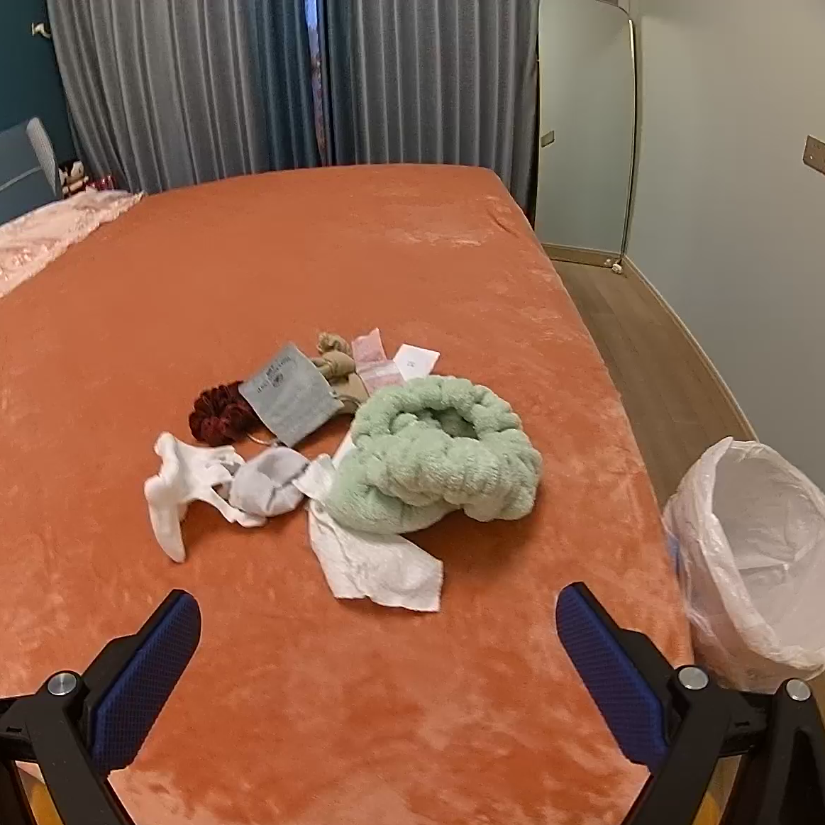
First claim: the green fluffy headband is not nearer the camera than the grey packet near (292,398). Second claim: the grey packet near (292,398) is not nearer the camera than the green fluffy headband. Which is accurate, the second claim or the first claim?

the second claim

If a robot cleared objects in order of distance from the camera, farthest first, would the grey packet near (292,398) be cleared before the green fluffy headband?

yes

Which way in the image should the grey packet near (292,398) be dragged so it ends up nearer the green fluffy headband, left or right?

right

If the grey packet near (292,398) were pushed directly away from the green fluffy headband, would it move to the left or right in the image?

left

